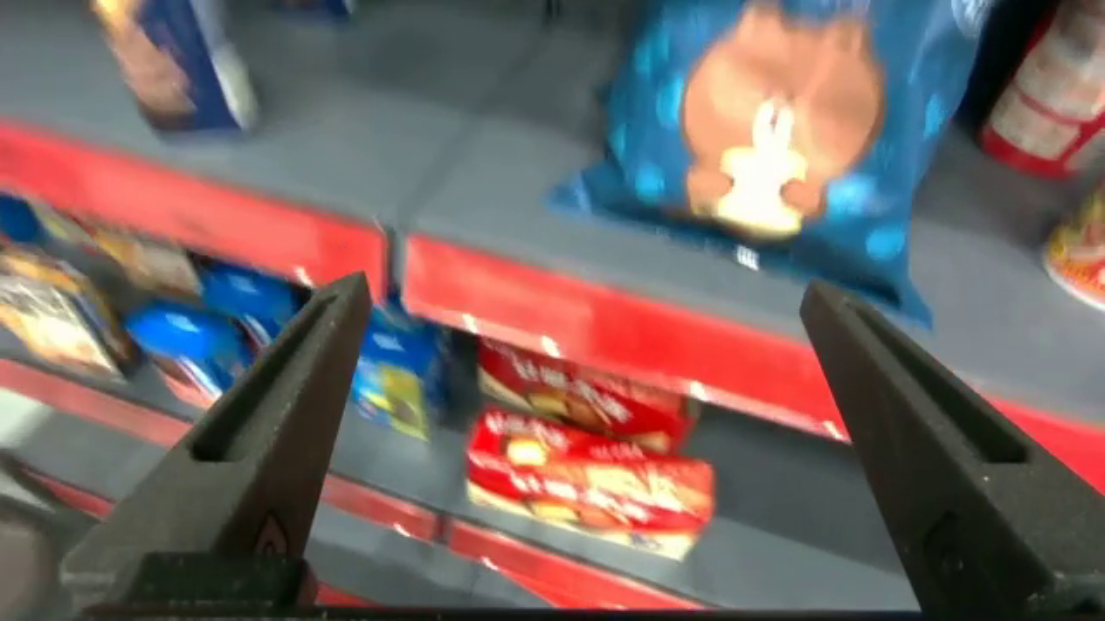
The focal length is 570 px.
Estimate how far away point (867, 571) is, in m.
0.616
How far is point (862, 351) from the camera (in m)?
0.098
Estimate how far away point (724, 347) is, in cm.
28.6
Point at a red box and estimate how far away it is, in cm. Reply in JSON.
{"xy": [561, 475], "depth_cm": 53.4}
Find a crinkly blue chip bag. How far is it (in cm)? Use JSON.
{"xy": [784, 97], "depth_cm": 25.5}
